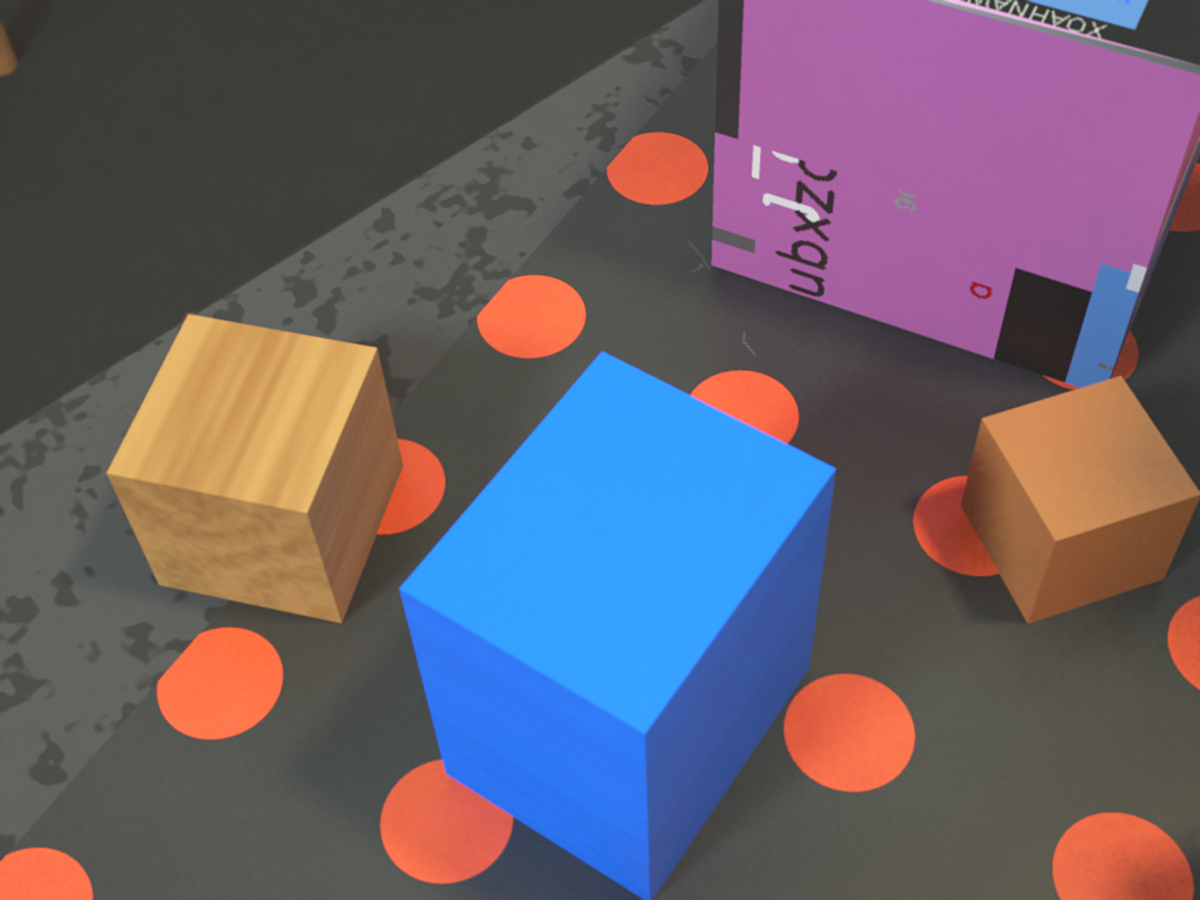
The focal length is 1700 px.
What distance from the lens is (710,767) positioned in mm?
231

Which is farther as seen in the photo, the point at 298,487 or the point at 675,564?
the point at 298,487

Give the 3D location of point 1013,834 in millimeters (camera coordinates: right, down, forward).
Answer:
(59, 55, 241)

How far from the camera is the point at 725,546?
0.687 feet

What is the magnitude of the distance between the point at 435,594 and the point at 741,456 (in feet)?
0.141

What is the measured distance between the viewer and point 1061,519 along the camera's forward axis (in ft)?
0.801

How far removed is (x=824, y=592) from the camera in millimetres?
266

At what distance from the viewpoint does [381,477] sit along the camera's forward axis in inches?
10.71

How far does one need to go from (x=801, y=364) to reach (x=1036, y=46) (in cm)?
7.4

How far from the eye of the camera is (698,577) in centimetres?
20.7

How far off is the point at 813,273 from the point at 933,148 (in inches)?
1.59

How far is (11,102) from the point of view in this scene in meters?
1.559

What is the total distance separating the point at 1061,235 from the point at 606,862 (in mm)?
118

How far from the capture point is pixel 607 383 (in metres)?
0.225

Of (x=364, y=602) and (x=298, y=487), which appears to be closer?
(x=298, y=487)

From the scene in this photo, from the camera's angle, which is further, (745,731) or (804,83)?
(804,83)

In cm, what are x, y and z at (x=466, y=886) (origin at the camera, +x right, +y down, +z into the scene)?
(-1.9, 6.2, 24.0)
